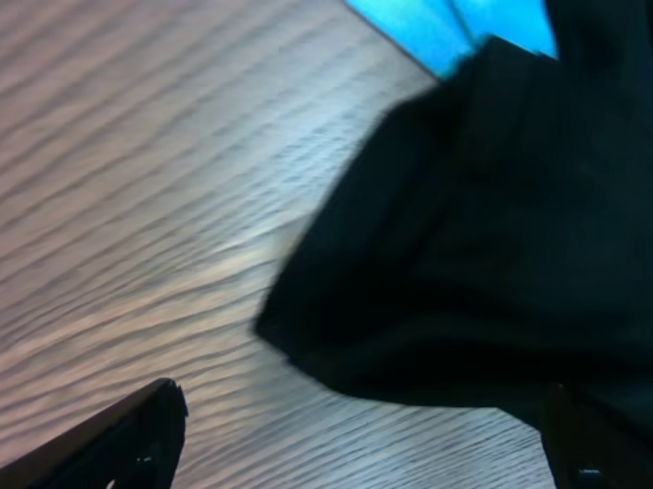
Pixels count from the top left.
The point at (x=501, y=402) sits 169 mm from the camera.
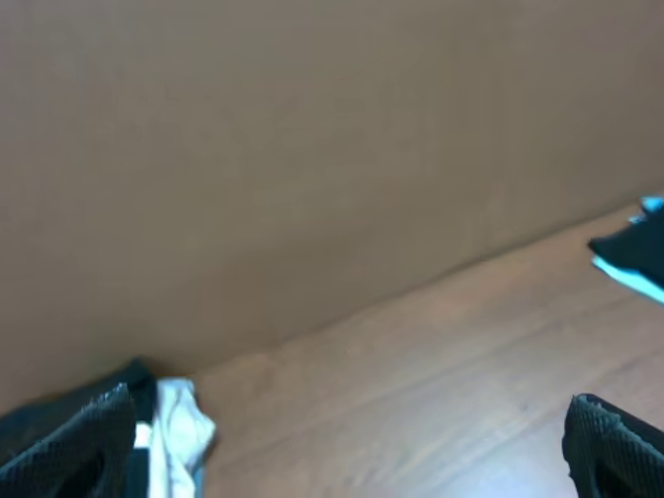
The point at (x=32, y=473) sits 68 mm from the camera.
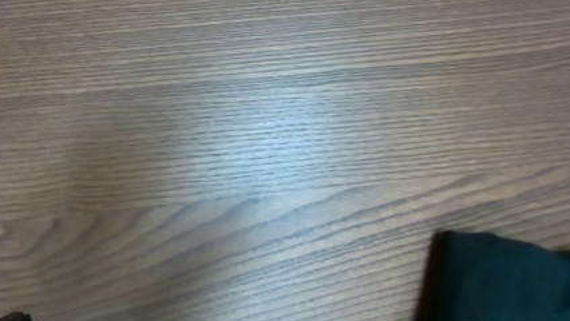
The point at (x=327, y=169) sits 345 mm from the camera.
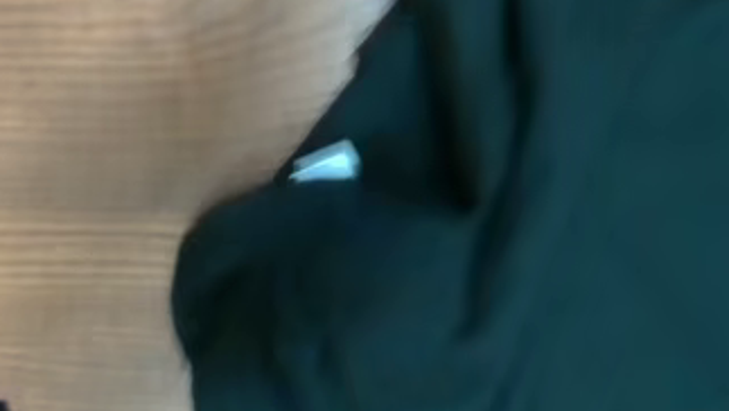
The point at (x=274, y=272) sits 357 mm from the camera.
